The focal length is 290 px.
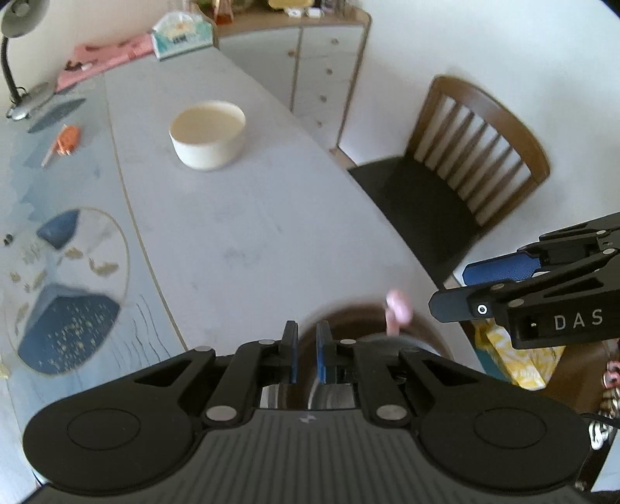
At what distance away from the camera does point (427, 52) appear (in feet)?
2.44

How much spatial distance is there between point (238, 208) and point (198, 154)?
9.4 centimetres

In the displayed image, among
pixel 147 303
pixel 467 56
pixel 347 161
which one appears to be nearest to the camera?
pixel 147 303

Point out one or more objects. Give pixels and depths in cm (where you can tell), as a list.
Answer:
- large bowl (348,314): 26.7 cm
- patterned blue placemat (58,271): 29.0 cm
- cream bowl (207,140)
- wooden chair (457,178): 88.6 cm
- desk lamp (23,104)
- pink handle (396,312): 23.5 cm

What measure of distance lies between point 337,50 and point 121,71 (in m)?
0.77

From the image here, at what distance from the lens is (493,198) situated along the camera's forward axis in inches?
30.79

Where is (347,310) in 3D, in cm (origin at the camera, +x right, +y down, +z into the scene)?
(3.8, 4.8, 26.7)

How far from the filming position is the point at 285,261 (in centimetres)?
34.2

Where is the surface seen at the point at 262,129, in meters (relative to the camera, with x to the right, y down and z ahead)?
(-0.076, -0.218, 0.452)

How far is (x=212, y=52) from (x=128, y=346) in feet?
2.39

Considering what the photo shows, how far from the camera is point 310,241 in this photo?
0.36 meters

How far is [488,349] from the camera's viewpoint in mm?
826

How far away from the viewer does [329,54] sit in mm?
892

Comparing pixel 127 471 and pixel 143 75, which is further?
pixel 143 75

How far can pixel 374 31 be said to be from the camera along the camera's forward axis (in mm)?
849

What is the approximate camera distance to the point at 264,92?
509mm

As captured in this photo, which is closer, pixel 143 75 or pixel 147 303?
pixel 147 303

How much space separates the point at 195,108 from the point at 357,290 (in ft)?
1.17
